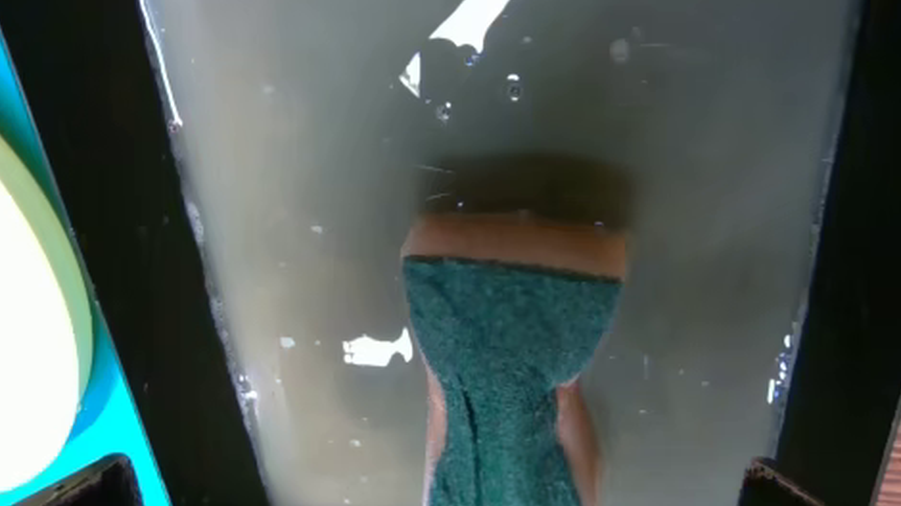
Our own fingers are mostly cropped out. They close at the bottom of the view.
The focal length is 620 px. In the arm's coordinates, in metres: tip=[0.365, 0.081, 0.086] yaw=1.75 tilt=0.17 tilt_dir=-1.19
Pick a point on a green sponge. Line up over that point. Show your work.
Green sponge: at (510, 321)
Where the gripper would land: (480, 293)
Error right in the image ≈ 0.008 m
Error up in the image ≈ -0.007 m
Image right, in the arm's axes = (cos(yaw), sin(yaw)) = (cos(1.75), sin(1.75)) = (-0.178, 0.984)
Image up, in the arm's axes = (-sin(yaw), cos(yaw)) = (-0.984, -0.178)
Move = error right × image right + error up × image up = 0.008 × (-0.178, 0.984) + (-0.007) × (-0.984, -0.178) = (0.005, 0.009) m
Goal = tip + move = (0.365, 0.081) + (0.005, 0.009) = (0.370, 0.090) m
Length of the move = √(0.005² + 0.009²) = 0.010 m
Already lined up (within 0.02 m)? 0.010 < 0.02, so yes
